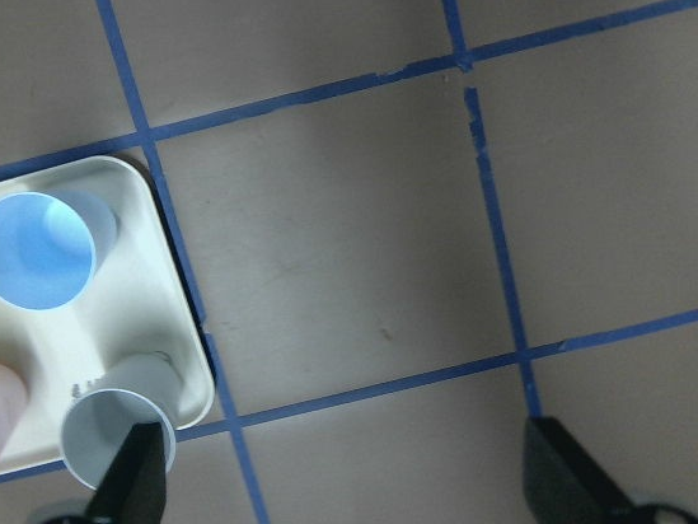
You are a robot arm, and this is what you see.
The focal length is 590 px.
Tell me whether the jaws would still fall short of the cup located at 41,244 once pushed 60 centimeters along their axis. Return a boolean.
false
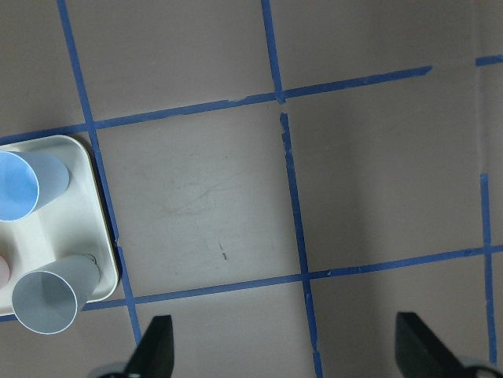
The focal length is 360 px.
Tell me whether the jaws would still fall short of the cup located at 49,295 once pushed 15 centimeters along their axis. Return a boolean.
true
